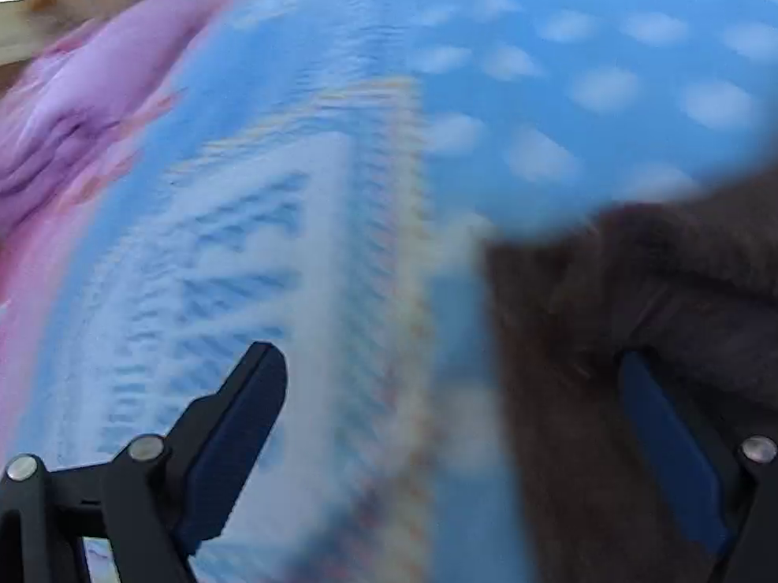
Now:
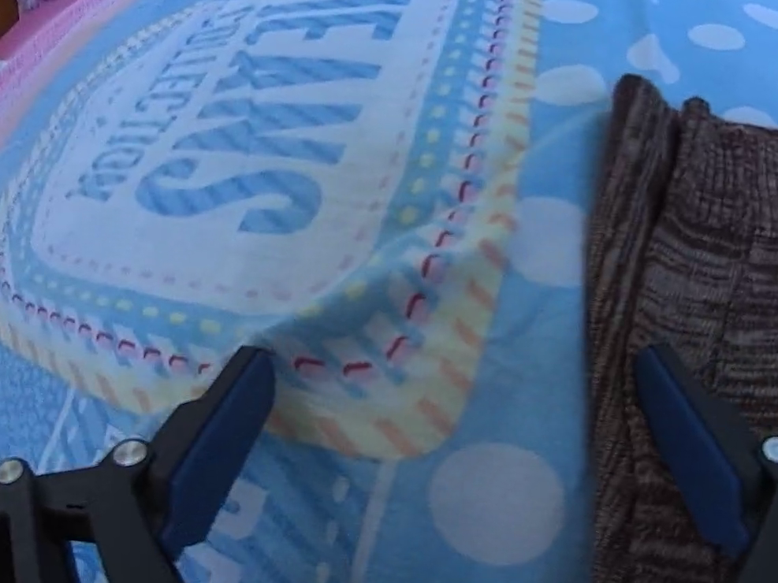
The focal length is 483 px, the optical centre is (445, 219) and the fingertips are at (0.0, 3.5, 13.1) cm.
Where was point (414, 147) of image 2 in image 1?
[343, 361]
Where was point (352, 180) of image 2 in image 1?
[303, 408]
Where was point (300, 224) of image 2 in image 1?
[276, 461]
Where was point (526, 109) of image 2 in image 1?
[428, 288]
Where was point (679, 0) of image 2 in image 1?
[560, 56]
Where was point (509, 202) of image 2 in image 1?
[429, 405]
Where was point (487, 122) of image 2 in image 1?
[397, 314]
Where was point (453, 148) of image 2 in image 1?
[374, 353]
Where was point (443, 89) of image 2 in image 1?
[354, 283]
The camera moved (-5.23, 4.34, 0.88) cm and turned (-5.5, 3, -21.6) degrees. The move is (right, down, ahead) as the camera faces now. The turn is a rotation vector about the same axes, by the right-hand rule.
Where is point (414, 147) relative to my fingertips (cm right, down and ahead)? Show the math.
Match in image 1: (343, 361)
Lens distortion: small
Corrected for the turn = (343, 361) rotated by (5.5, -3, 21.6) degrees = (282, 263)
Shift in x = 282 - 414 = -132 px
Pixels from centre = 282 - 445 = -163 px
Depth = (focal length × move right - pixels from centre × move ahead) / shift = (483 × (-5.23) - (-163) × 0.88) / (-132) = (-2526.09 - (-143.44)) / (-132) = -2382.65 / (-132) = 18.1 cm
Right of the camera = (x - centre x) × depth / focal length = (414 - 445) × 18.1 / 483 = -1.2 cm
Down from the camera = (y - centre y) × depth / focal length = (147 - 219) × 18.1 / 483 = -2.7 cm
Offset = (right, down, depth) - fingertips = (-1.2, -2.7, 18.1) - (0.0, 3.5, 13.1) = (-1.2, -6.2, 5.0) cm
Between the fingers? no
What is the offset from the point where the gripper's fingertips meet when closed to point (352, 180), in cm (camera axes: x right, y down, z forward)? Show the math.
Match in image 1: (303, 408)
Lens distortion: too large to triangulate
Depth ≈ 16.5 cm
Right of the camera = (x - centre x) × depth / focal length = (352 - 445) × 16.5 / 483 = -3.2 cm
Down from the camera = (y - centre y) × depth / focal length = (180 - 219) × 16.5 / 483 = -1.3 cm
Offset = (right, down, depth) - fingertips = (-3.2, -1.3, 16.5) - (0.0, 3.5, 13.1) = (-3.2, -4.8, 3.4) cm
Between the fingers? no
